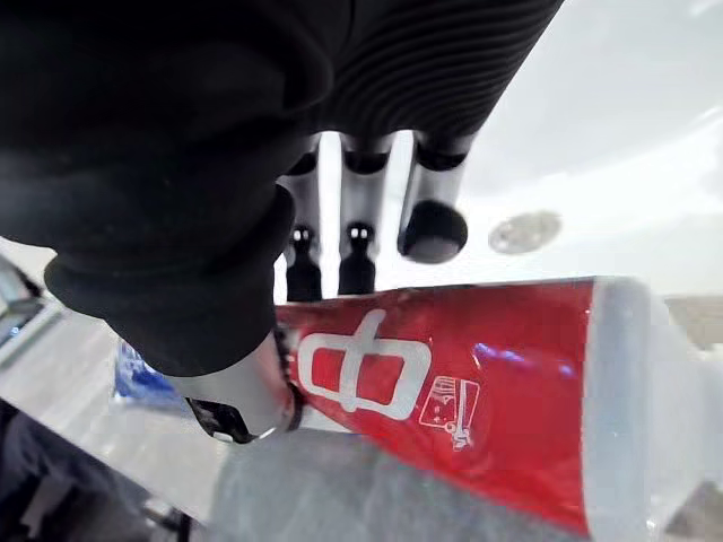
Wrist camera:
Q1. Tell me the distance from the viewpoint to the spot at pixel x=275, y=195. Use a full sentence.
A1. The camera is separated from the spot at pixel x=275, y=195 by 66 mm.

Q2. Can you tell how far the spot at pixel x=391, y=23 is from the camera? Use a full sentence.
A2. From the lens, the spot at pixel x=391, y=23 is about 61 mm away.

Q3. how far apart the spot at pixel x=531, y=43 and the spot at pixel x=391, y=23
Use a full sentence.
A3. In the real scene, the spot at pixel x=531, y=43 and the spot at pixel x=391, y=23 are separated by 33 mm, point to point.

